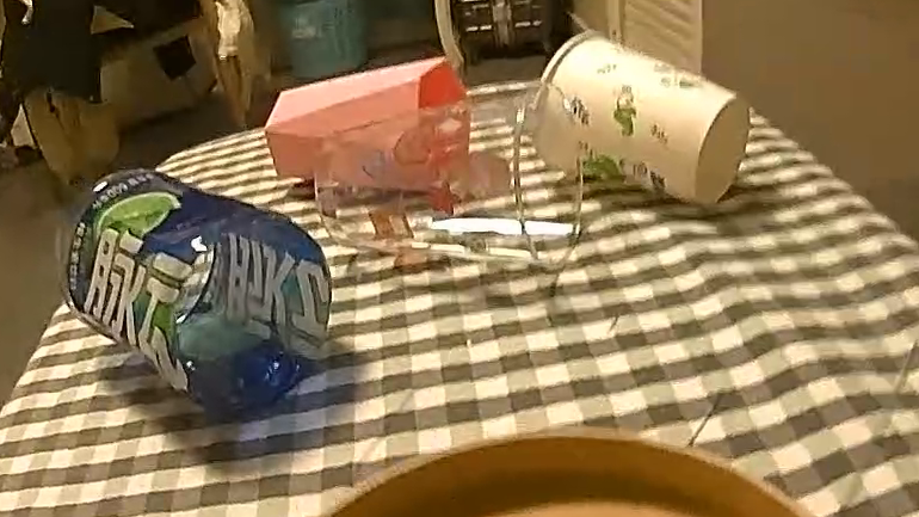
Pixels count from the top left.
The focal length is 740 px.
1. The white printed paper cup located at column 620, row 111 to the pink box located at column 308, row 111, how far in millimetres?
160 mm
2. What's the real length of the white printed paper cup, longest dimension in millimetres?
93 mm
